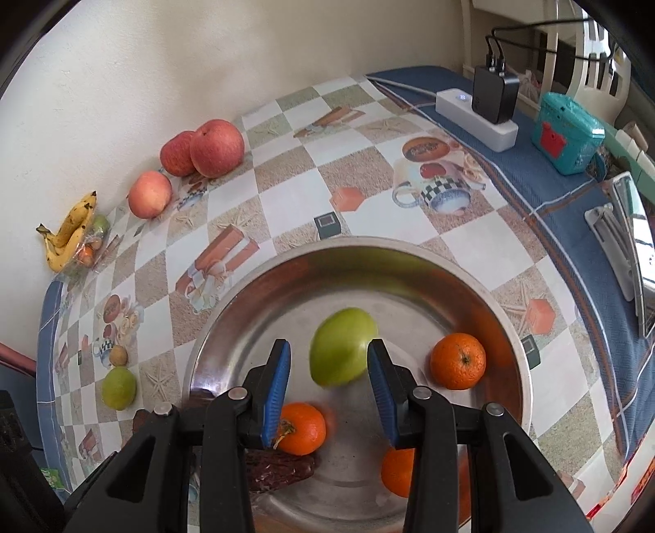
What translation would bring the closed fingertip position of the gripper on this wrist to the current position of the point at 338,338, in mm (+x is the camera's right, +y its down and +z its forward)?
(6, -6, 2)

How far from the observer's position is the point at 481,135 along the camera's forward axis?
0.215 meters

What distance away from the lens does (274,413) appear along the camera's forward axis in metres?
0.079

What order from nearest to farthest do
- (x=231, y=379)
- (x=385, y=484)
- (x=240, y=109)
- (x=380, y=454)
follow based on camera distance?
(x=385, y=484) < (x=380, y=454) < (x=231, y=379) < (x=240, y=109)

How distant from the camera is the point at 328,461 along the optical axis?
5.48 inches

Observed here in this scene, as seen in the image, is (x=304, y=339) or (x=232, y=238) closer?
(x=304, y=339)

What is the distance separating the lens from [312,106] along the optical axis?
0.311m

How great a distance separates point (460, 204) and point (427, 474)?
0.683ft

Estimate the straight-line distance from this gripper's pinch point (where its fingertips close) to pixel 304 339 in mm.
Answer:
52

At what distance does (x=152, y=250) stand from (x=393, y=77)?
46.3 cm

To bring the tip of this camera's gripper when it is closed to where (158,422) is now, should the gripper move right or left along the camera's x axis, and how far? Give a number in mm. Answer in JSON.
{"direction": "left", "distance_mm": 55}

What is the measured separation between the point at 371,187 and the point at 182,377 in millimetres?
245

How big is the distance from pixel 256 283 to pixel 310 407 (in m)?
0.092

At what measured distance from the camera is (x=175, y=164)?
0.291 m

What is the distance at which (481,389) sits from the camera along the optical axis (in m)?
0.129

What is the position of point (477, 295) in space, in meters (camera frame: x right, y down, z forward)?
(0.091, 0.009, 0.132)

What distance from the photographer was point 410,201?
20.2cm

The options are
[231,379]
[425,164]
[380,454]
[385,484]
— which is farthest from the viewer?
[425,164]

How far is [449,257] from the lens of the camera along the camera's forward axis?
17.7cm

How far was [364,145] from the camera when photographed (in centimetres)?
23.4

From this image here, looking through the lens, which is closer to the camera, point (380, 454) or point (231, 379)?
point (380, 454)

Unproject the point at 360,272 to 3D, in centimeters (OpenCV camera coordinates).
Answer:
(2.4, -0.6, 17.5)

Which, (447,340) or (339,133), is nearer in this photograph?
(447,340)

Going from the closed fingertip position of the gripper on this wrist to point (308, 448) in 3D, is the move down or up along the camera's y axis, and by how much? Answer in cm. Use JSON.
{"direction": "down", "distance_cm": 6.3}

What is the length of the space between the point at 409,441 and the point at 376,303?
0.117m

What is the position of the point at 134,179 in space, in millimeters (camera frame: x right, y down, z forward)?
(-385, -205, 366)

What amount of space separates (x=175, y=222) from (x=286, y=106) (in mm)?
244
